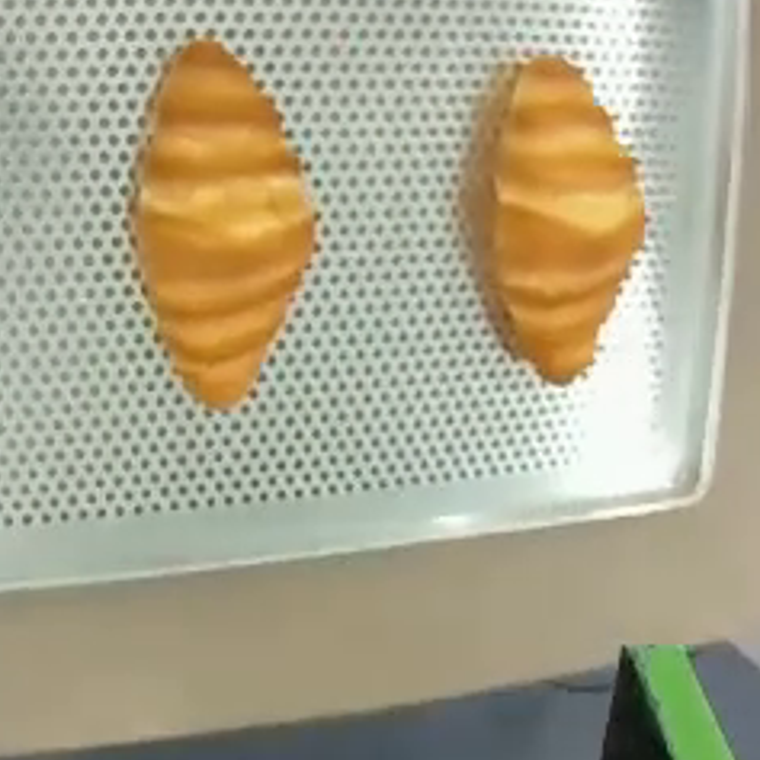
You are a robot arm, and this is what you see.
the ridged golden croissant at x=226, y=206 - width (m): 0.070
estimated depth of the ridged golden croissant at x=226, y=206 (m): 0.432
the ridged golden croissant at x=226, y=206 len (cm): 14.5
